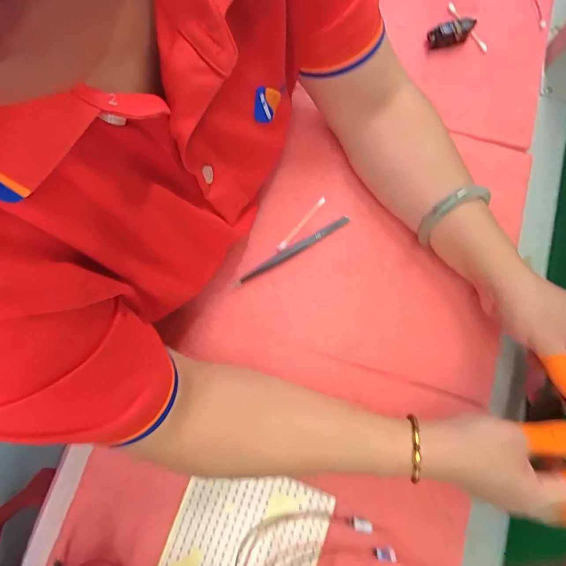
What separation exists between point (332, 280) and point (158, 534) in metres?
0.273

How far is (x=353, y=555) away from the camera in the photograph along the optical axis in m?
0.301

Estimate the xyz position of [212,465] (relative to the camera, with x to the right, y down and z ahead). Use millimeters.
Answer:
(-49, 127, 246)

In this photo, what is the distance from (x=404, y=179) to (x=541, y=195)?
17.3cm

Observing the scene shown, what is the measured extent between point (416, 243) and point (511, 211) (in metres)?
0.109

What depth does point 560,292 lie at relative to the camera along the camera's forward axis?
0.280 metres

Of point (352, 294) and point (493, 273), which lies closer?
point (493, 273)

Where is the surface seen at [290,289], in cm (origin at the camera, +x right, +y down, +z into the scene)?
(0.7, 0.7, 35.2)

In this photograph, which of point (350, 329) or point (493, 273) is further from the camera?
point (350, 329)

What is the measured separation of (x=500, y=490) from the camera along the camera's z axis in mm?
240

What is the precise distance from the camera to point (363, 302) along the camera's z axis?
0.350 m

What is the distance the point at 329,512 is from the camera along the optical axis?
0.307 m

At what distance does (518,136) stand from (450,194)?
152 millimetres

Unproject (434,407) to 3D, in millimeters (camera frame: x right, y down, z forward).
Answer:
(137, 112, 321)

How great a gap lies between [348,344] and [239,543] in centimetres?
19.5

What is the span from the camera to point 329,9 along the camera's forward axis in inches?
9.84

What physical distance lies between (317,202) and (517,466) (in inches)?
10.69

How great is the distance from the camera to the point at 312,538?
303 millimetres

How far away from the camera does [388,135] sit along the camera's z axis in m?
0.321

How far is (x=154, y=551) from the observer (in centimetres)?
30.1
